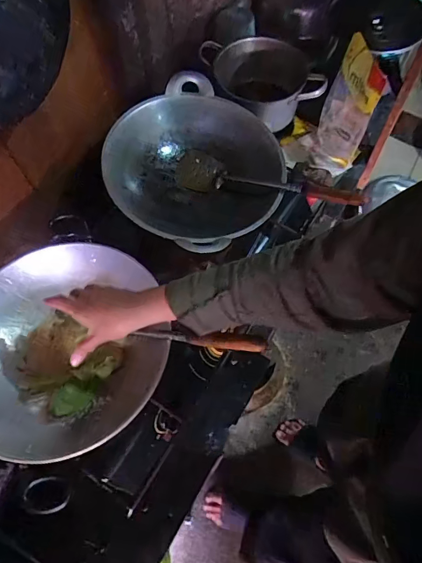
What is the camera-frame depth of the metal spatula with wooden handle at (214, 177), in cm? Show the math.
Edges: (178, 159), (358, 206)
Real span across the line of sight: about 37.4 cm
Span in pixels = sqrt((358 - 178)^2 + (206 - 159)^2) = 186 px
Focal length: about 400 px
Distance = focal length * real span / span in pixels = 400 * 37.4 / 186 = 80.4 cm
